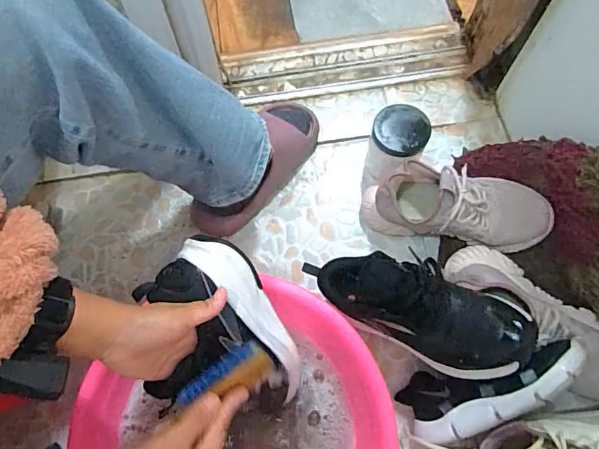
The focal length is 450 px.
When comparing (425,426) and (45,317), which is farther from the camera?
(425,426)

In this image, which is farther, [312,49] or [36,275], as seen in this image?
[312,49]

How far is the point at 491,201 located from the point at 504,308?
171 millimetres

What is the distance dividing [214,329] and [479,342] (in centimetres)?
29.6

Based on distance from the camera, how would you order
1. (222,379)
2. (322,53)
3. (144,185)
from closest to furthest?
(222,379) < (144,185) < (322,53)

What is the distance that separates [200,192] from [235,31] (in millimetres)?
407

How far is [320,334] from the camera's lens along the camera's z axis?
1.867 feet

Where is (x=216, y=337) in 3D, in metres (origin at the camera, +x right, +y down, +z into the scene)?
(-0.089, 0.120, 0.478)

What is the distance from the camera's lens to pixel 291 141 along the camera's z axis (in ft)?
2.330

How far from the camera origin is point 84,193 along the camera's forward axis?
2.427ft

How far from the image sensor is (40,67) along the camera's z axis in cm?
34.8

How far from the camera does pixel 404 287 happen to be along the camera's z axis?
0.534 metres

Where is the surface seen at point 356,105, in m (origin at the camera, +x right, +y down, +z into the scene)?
(0.097, -0.205, 0.785)

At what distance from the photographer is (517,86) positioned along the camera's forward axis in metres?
0.724

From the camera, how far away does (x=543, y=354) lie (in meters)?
0.528

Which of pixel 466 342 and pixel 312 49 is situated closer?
pixel 466 342

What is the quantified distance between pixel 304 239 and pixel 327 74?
0.308 meters

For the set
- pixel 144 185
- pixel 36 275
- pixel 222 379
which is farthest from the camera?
pixel 144 185

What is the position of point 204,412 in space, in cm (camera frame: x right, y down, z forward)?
(-9.0, 17.6, 41.9)

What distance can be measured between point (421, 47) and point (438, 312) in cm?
52.2

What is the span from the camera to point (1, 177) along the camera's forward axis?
1.216 feet

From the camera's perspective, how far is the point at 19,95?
0.348 m

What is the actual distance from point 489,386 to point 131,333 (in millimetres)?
407
